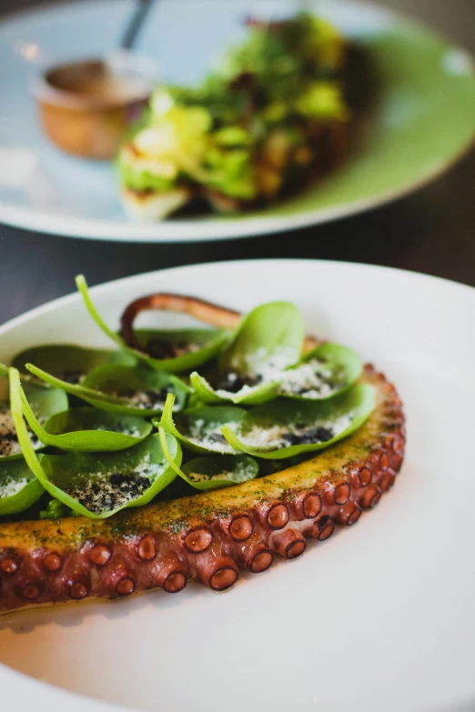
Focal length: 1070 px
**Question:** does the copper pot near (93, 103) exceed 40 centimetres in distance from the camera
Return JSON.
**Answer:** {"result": true}

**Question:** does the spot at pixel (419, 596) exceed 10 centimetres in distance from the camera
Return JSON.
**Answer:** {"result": true}

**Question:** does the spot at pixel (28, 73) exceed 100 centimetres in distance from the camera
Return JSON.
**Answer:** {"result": false}

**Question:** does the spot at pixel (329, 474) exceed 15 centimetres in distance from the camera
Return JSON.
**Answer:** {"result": true}

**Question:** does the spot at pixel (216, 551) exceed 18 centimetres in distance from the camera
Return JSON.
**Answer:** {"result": true}

